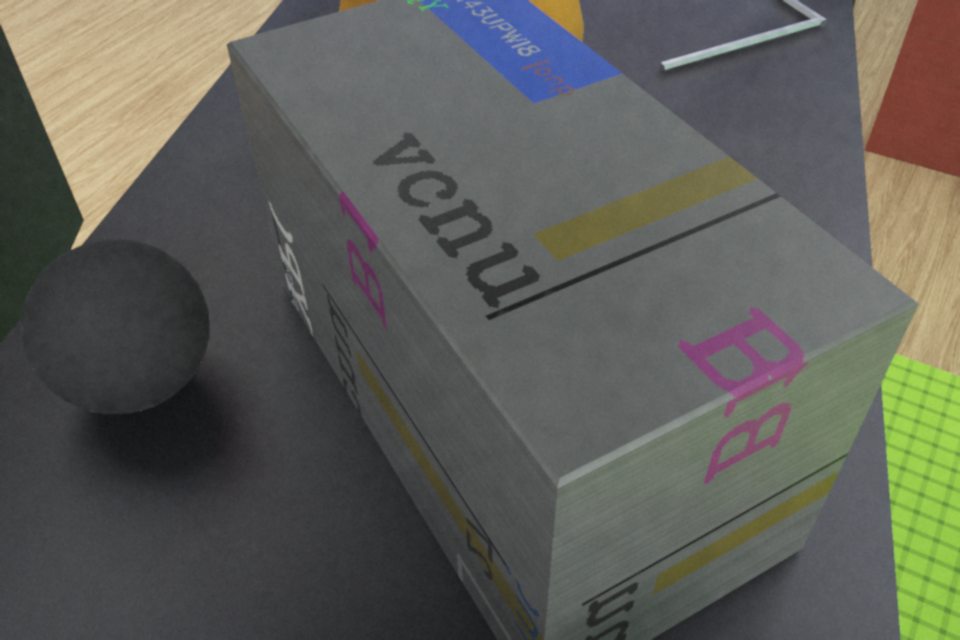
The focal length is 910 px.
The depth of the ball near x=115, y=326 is 18.9 cm.
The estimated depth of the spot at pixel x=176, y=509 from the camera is 19.7 cm.
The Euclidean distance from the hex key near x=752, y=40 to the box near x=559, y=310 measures 23.1 cm.
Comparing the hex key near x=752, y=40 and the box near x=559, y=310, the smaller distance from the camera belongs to the box.
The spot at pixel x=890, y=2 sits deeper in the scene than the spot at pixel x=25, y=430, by 212.2 cm.
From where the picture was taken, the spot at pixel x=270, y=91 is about 17.7 cm away.
